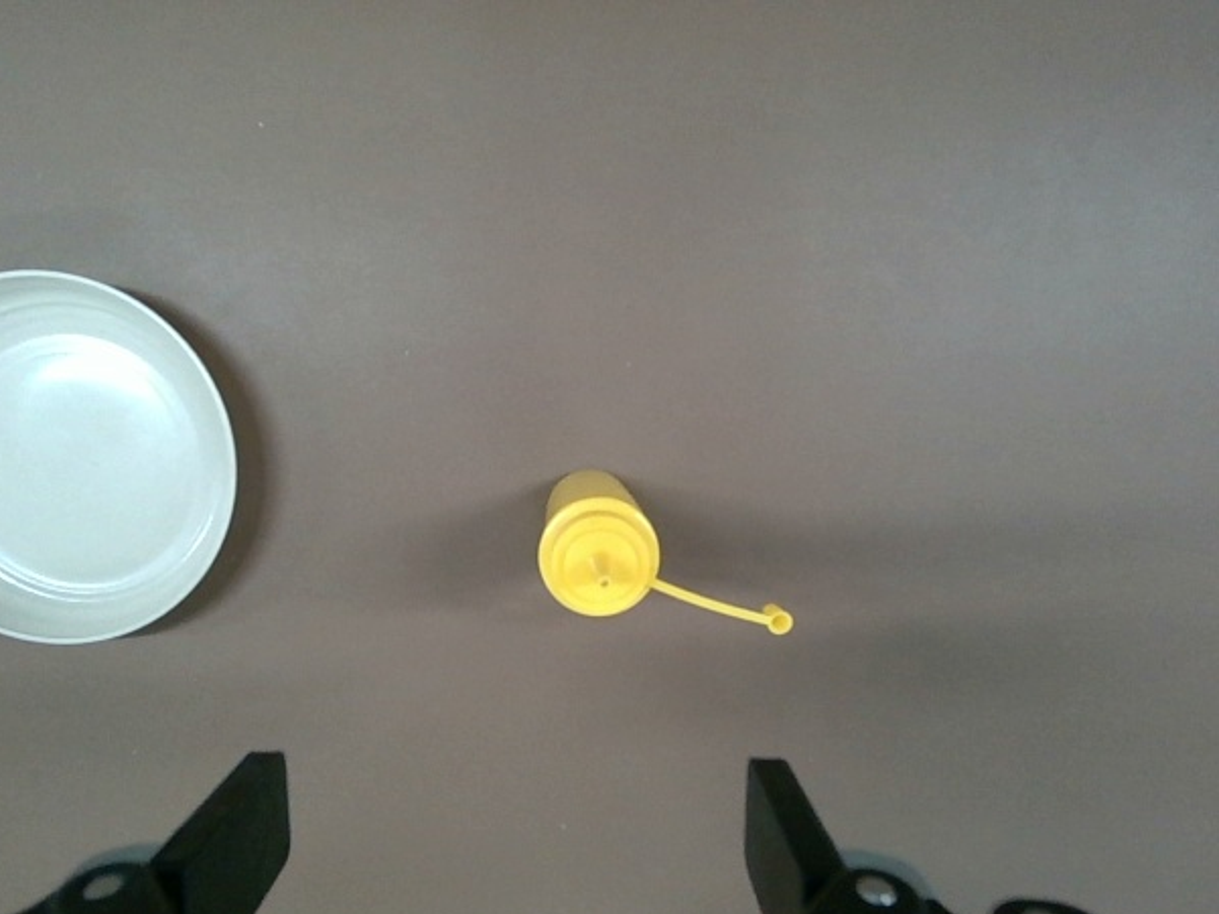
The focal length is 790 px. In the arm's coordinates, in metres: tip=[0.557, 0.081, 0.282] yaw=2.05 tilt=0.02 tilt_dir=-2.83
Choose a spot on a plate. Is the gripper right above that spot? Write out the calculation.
Plate: pixel (80, 457)
Going straight down, the gripper lands at: (549, 547)
Error right in the picture ≈ -0.259 m
Error up in the picture ≈ 0.057 m
Picture right, in the arm's axes = (cos(yaw), sin(yaw)) = (cos(2.05), sin(2.05)) = (-0.461, 0.887)
Picture up, in the arm's axes = (-sin(yaw), cos(yaw)) = (-0.887, -0.461)
Move = error right · picture right + error up · picture up = -0.259 · (-0.461, 0.887) + 0.057 · (-0.887, -0.461) = (0.069, -0.256) m
Goal = tip + move = (0.557, 0.081) + (0.069, -0.256) = (0.626, -0.175) m
Distance to move = √(0.069² + (-0.256)²) = 0.265 m
Lined up (within 0.02 m)? 0.265 ≥ 0.02, so no
